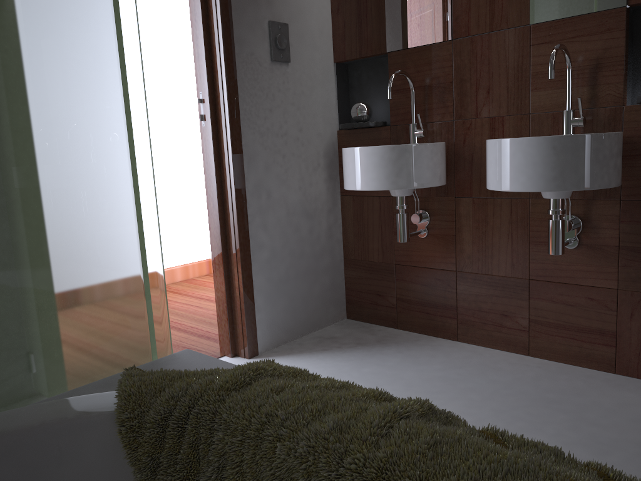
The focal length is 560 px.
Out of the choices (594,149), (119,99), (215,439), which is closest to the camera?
(215,439)

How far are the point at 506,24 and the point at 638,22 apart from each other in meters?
0.44

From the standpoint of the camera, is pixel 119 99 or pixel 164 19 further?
pixel 164 19

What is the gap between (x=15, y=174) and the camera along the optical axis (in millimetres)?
952

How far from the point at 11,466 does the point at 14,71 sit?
634 mm

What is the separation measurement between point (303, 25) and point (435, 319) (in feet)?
4.75

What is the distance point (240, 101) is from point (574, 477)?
76.3 inches

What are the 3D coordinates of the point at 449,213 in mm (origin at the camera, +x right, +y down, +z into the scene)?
(550, -113, 2364)

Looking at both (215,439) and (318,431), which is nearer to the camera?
(318,431)

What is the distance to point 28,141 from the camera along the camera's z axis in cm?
96

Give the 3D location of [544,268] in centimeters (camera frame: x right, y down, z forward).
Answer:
(86, 11, 213)

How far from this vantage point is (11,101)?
94 cm

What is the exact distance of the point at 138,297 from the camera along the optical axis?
3.74 feet

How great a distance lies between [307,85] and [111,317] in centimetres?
171

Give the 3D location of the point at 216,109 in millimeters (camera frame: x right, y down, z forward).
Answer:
(-420, -529, 2249)

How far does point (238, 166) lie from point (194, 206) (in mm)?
1840

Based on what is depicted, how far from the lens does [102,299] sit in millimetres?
1084

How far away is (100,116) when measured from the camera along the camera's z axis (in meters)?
1.06

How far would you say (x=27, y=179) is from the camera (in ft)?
3.17

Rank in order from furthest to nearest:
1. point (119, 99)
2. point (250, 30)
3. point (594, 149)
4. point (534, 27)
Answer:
point (250, 30)
point (534, 27)
point (594, 149)
point (119, 99)

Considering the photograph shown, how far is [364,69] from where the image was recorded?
2.68 meters

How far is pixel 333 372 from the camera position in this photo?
2.18 m

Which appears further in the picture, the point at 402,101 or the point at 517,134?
the point at 402,101
